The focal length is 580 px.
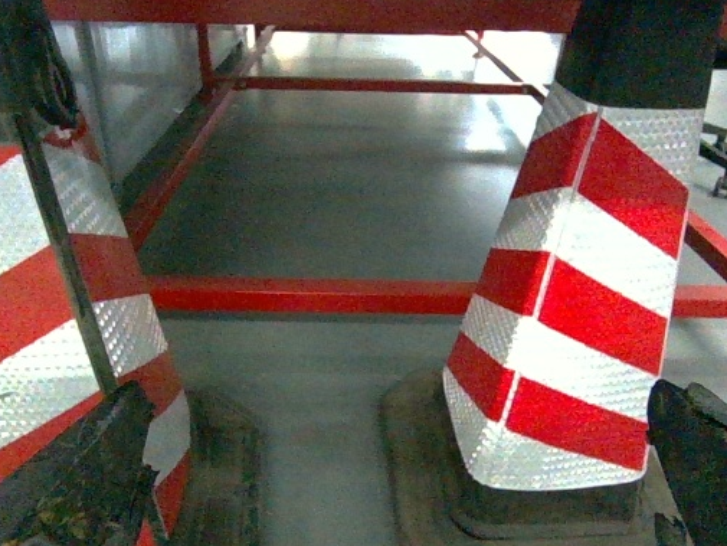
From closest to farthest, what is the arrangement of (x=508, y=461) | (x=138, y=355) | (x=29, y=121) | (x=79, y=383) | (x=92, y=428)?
(x=92, y=428) < (x=29, y=121) < (x=79, y=383) < (x=138, y=355) < (x=508, y=461)

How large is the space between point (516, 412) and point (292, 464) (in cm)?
32.8

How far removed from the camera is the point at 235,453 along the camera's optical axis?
714 millimetres

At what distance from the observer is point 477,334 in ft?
2.196

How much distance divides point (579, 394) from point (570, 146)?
0.250 metres

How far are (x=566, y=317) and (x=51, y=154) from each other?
0.453 m

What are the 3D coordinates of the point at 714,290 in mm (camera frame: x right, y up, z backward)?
(553, -27, -925)

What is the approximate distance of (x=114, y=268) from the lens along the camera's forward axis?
1.622ft

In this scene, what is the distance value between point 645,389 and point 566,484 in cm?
13.6

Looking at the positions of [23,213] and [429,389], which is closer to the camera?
[23,213]

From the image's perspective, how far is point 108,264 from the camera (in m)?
0.481

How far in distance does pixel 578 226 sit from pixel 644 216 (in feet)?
0.191

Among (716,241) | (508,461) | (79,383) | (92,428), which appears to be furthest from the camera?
(716,241)

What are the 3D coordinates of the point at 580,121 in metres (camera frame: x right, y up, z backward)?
(0.180, 0.126, -0.487)

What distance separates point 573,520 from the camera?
0.661 m

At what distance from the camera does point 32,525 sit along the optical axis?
0.067 meters

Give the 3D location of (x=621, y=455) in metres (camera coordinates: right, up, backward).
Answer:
(0.275, -0.196, -0.625)

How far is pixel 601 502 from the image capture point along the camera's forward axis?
662 mm

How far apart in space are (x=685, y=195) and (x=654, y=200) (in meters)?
0.028

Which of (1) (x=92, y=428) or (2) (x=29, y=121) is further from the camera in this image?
(2) (x=29, y=121)

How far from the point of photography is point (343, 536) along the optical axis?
0.689 meters

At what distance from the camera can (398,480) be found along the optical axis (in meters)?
0.728

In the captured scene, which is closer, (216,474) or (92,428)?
(92,428)
